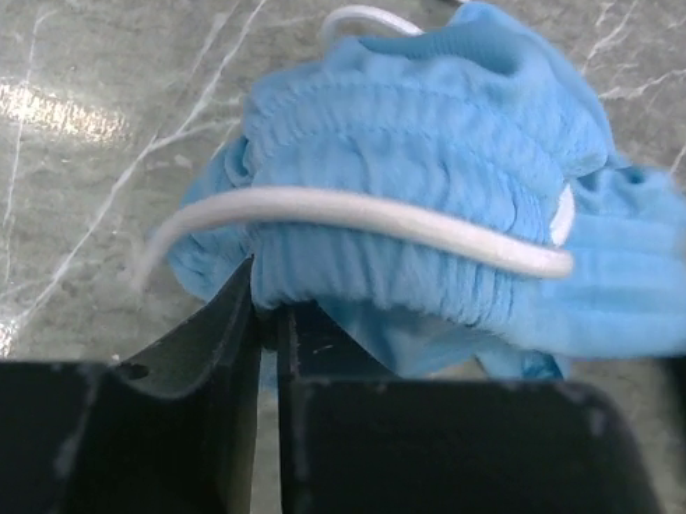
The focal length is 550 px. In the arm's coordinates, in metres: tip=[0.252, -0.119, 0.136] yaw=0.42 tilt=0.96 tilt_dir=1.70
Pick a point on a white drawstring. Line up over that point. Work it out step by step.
White drawstring: pixel (390, 218)
Where the gripper would land: (272, 273)
Error right in the picture ≈ 0.009 m
Error up in the picture ≈ 0.016 m
Picture right, in the arm's axes = (cos(yaw), sin(yaw)) = (cos(0.42), sin(0.42)) = (0.913, 0.408)
Picture up, in the arm's axes = (-sin(yaw), cos(yaw)) = (-0.408, 0.913)
Move = error right × picture right + error up × picture up = 0.009 × (0.913, 0.408) + 0.016 × (-0.408, 0.913) = (0.002, 0.018) m
Goal = tip + move = (0.252, -0.119) + (0.002, 0.018) = (0.254, -0.101) m
Distance to move = √(0.002² + 0.018²) = 0.018 m
Lined up before the move (within 0.02 m)? 0.018 < 0.02, so yes
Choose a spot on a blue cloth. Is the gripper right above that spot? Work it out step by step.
Blue cloth: pixel (468, 120)
Where the gripper would land: (272, 273)
Error right in the picture ≈ 0.033 m
Error up in the picture ≈ 0.038 m
Picture right, in the arm's axes = (cos(yaw), sin(yaw)) = (cos(0.42), sin(0.42)) = (0.913, 0.408)
Picture up, in the arm's axes = (-sin(yaw), cos(yaw)) = (-0.408, 0.913)
Move = error right × picture right + error up × picture up = 0.033 × (0.913, 0.408) + 0.038 × (-0.408, 0.913) = (0.015, 0.048) m
Goal = tip + move = (0.252, -0.119) + (0.015, 0.048) = (0.267, -0.071) m
Distance to move = √(0.015² + 0.048²) = 0.050 m
Lined up (within 0.02 m)? 0.050 ≥ 0.02, so no
